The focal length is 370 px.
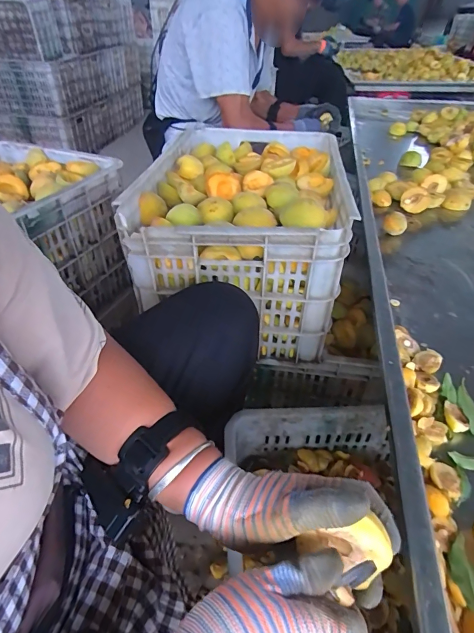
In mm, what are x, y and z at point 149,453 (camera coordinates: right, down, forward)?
(-74, 116, 316)

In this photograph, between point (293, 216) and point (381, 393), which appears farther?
point (381, 393)

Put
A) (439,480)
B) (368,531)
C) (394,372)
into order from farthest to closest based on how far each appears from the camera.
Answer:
(394,372)
(439,480)
(368,531)

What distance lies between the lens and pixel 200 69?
3.170 feet

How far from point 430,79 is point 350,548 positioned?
2.648 meters

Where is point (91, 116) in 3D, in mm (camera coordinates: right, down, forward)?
(-892, -1231, 2301)

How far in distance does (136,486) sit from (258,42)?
3.575 feet

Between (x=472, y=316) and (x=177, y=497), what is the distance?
0.551 metres

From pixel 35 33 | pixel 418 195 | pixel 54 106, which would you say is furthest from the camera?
pixel 54 106

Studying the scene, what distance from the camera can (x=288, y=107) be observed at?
129.0 centimetres

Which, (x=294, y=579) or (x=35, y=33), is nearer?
(x=294, y=579)

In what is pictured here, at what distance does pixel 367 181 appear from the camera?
0.964 meters

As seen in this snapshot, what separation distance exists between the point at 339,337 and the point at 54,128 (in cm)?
202.5

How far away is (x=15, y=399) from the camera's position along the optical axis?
8.42 inches

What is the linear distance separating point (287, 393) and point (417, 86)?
7.120 feet

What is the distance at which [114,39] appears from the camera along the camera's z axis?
7.634 feet

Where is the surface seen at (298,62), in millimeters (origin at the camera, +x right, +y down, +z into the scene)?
(325, -1342, 1983)

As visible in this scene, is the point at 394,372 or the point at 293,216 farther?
the point at 293,216

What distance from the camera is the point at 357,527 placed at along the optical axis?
0.898 feet

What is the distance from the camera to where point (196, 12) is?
2.900ft

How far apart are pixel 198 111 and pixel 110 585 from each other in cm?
109.2

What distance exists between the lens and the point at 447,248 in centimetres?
78.7

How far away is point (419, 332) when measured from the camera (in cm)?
58.3
